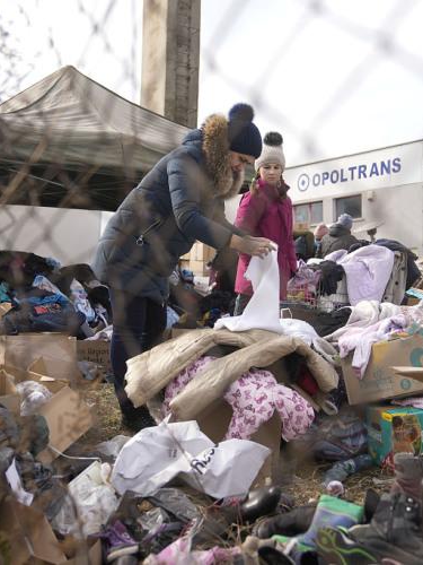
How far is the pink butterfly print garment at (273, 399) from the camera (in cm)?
217.6
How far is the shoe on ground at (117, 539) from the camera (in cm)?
157.3
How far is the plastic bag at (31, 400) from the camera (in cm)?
229.1
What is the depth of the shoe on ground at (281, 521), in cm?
152.0
